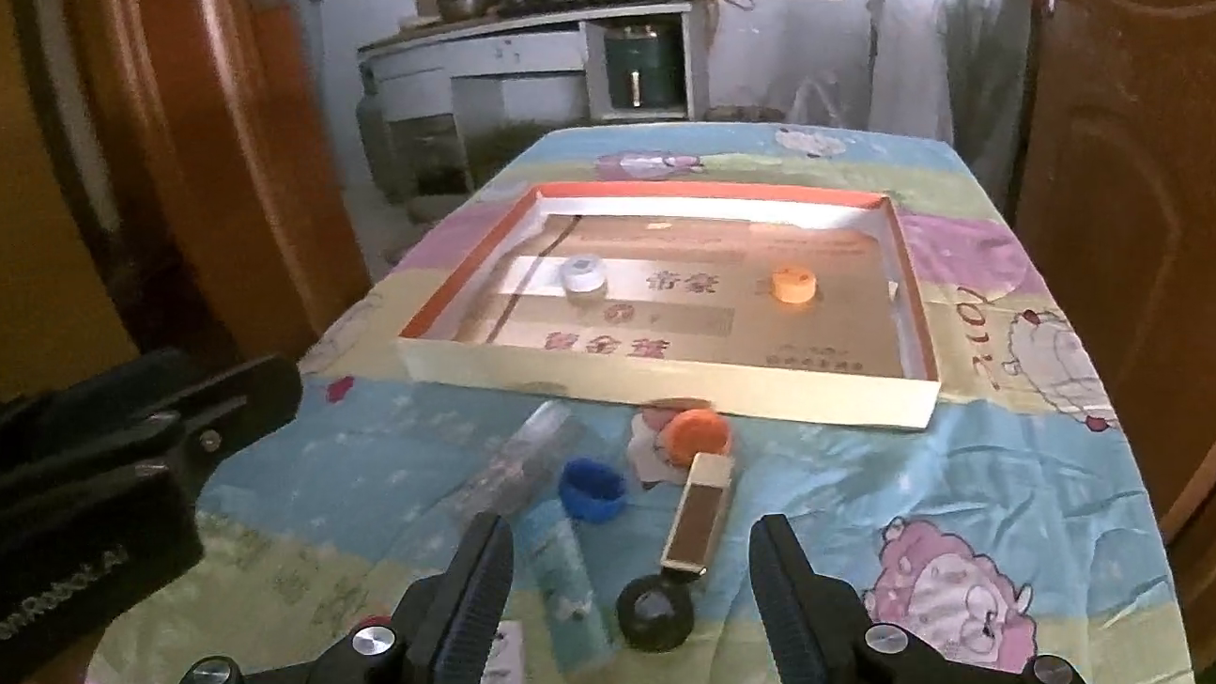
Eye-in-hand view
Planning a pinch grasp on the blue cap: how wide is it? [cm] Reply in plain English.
The estimated width of the blue cap is 3.1 centimeters.

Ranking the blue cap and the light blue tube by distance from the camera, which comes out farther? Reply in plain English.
Of the pair the blue cap and the light blue tube, the one farther out is the blue cap.

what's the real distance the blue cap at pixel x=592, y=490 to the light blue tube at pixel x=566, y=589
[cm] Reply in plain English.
Straight-line distance, the blue cap to the light blue tube: 5.5 centimeters.

